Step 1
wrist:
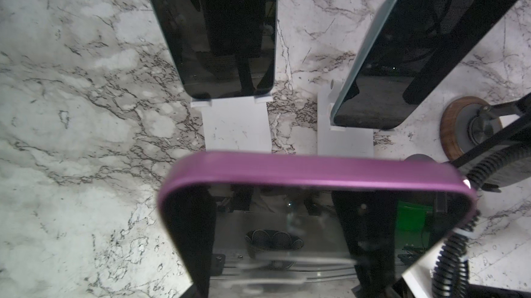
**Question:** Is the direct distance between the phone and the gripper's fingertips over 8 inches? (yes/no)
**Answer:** no

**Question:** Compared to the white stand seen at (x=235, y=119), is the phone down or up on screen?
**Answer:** up

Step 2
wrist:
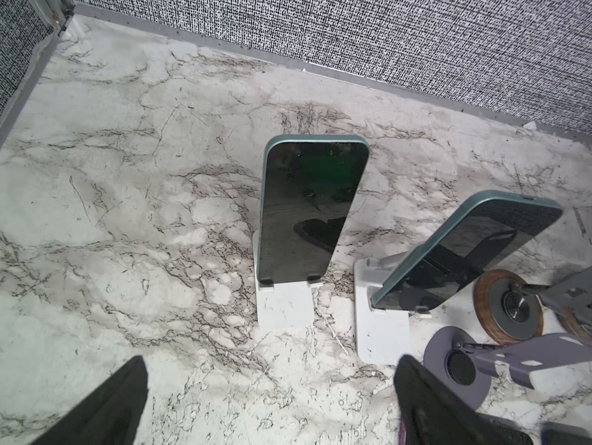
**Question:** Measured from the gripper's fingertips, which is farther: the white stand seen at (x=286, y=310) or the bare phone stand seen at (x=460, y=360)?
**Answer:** the bare phone stand

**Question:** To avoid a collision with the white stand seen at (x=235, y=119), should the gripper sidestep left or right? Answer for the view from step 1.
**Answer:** right

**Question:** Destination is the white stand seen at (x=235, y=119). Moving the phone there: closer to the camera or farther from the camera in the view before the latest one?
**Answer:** farther

